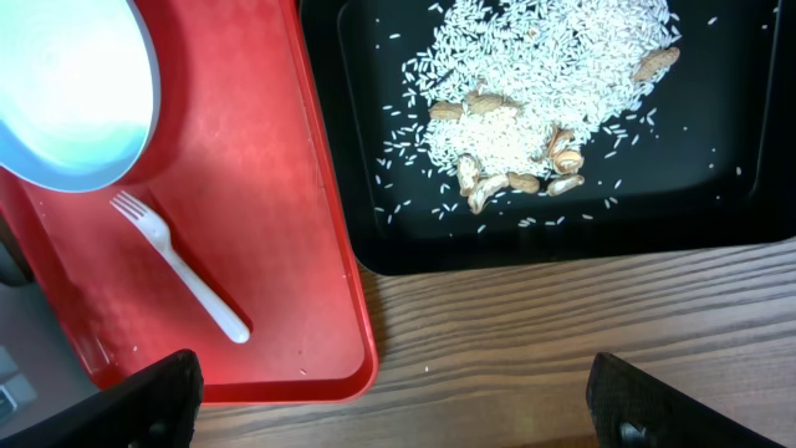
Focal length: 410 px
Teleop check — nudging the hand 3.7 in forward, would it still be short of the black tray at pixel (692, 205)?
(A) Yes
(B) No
(A) Yes
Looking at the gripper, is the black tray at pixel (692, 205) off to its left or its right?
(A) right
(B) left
(A) right
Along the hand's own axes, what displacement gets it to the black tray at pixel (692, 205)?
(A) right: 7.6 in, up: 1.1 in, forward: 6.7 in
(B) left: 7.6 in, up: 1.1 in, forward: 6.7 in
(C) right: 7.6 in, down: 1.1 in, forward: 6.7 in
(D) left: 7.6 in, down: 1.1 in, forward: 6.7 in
(C) right: 7.6 in, down: 1.1 in, forward: 6.7 in
